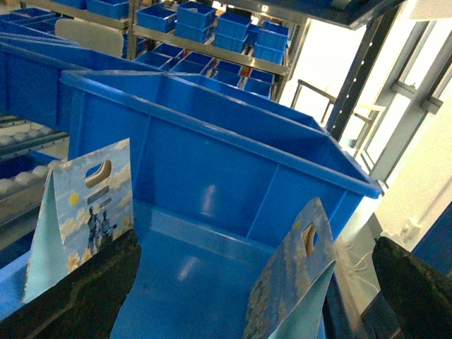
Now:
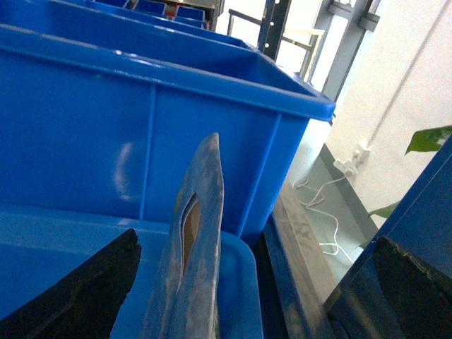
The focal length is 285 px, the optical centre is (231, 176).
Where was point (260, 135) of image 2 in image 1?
[332, 201]
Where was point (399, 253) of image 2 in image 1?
on the gripper
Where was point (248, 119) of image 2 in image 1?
[326, 190]
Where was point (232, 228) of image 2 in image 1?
hidden
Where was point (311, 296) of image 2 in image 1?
[353, 308]
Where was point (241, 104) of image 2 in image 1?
[324, 181]
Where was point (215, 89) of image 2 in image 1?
[311, 171]
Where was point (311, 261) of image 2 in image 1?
[353, 292]
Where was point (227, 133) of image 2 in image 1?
[312, 196]
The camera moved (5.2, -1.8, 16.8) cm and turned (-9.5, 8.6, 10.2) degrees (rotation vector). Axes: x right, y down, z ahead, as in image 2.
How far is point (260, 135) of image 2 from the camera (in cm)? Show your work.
Same point in image 1: (332, 201)
Lens distortion: small
Corrected for the turn = (332, 201) rotated by (9.5, -8.6, -10.2) degrees = (285, 140)
Parallax in x = 285 - 260 = 25 px
Pixels from centre = 285 - 231 = 54 px
Depth = (focal length × move right - pixels from centre × move ahead) / parallax = (285 × 5.2 - 54 × 16.8) / 25 = (1482 - 907.2) / 25 = 574.8 / 25 = 23.0 cm
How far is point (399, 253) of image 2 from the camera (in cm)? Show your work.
Same point in image 1: it moves with the camera, so can't triangulate
Depth ≈ 8.8 cm
